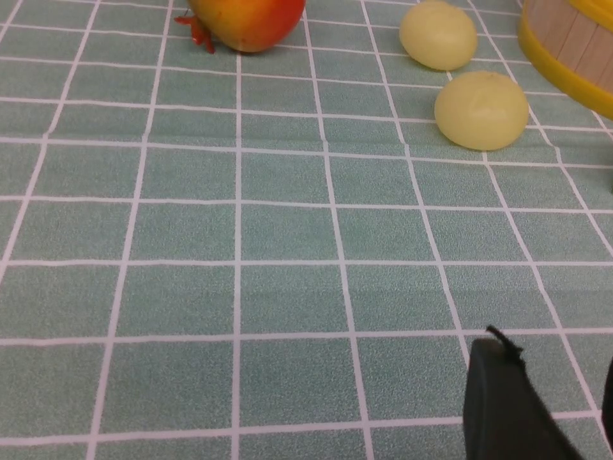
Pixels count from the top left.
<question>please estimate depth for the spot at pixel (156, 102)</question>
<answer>Roughly 13.6 inches</answer>
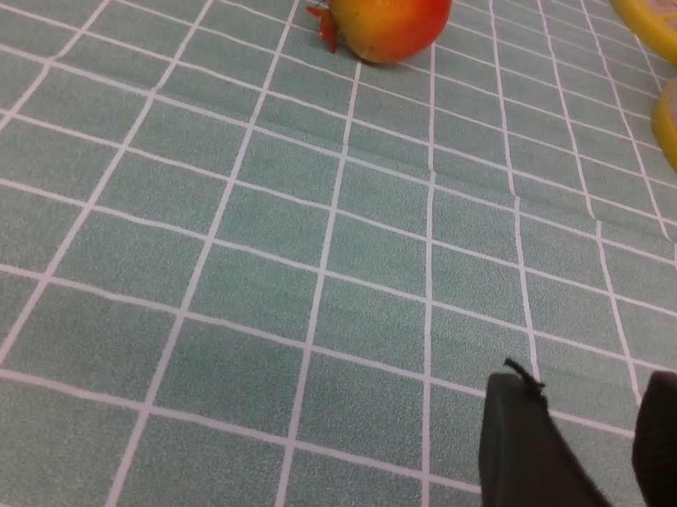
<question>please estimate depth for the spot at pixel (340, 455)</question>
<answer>Roughly 8.5 inches</answer>
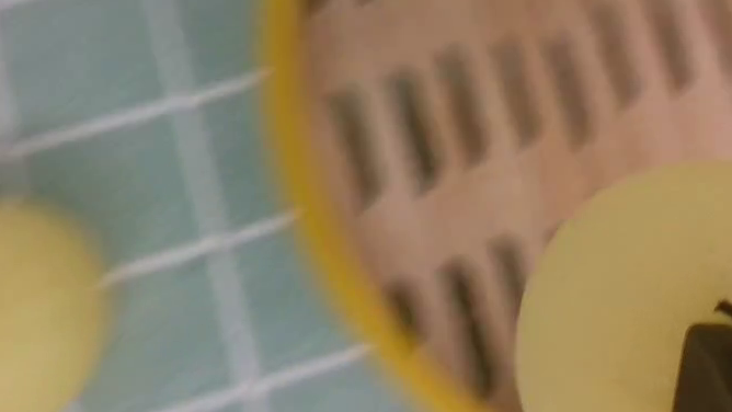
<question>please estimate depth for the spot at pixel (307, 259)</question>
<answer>Roughly 10.8 inches</answer>
